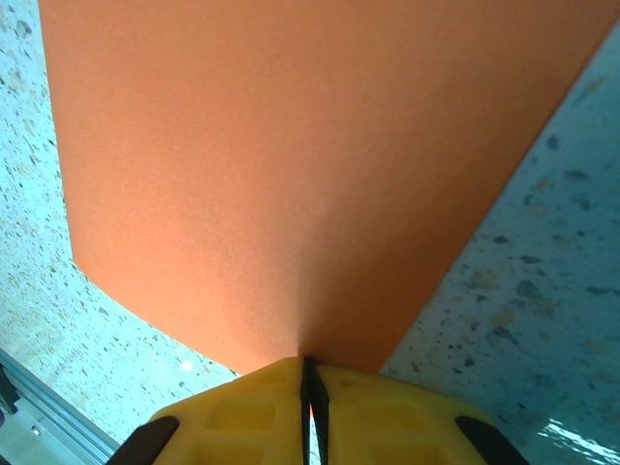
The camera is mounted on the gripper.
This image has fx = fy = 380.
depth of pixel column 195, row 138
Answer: 7.5 cm
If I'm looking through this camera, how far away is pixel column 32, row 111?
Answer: 10.3 cm
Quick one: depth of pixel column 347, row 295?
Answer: 7.3 cm
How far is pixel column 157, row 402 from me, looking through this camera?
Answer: 15.9 cm
